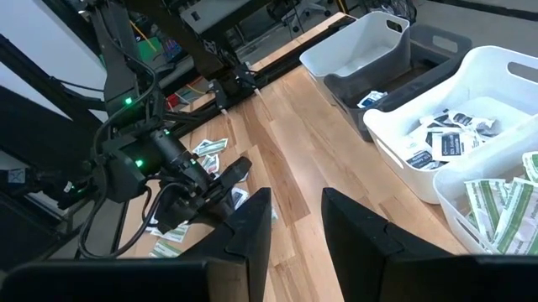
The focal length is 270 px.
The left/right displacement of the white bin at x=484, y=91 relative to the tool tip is 29.3cm right.
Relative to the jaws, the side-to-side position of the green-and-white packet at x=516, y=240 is 21.1cm right.
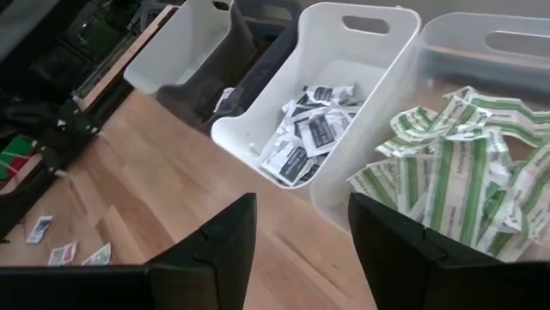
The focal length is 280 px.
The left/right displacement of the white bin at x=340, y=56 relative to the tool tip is 6.5cm right.
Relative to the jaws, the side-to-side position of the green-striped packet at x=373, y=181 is 6.6cm right.
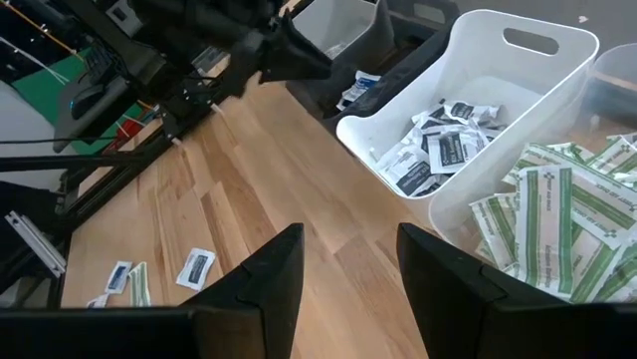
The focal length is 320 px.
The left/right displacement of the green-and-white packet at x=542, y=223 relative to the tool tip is 14.1cm right.
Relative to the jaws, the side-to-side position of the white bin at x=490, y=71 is 17.5cm right.
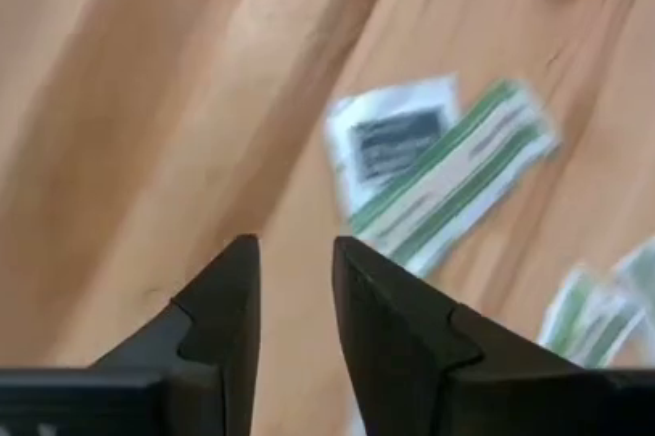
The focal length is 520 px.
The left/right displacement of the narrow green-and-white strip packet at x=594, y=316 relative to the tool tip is 12.9cm right.
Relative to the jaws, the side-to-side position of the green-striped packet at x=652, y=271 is 15.7cm right.
